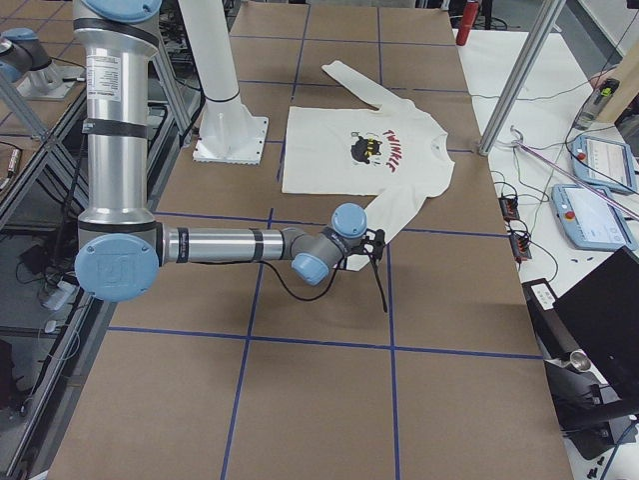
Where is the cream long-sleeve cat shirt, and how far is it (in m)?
(394, 152), 1.451 m
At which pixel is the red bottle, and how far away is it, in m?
(469, 16), 1.978 m
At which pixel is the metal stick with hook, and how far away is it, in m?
(519, 143), 1.630 m
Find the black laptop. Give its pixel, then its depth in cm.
(586, 334), 93.1 cm
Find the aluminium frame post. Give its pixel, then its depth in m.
(547, 19), 1.016 m
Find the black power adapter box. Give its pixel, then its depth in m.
(541, 296), 1.137 m
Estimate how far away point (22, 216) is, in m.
2.18
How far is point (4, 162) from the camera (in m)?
1.44
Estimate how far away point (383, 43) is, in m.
1.94
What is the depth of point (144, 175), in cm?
60.7
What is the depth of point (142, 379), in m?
0.96
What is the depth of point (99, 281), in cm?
56.9
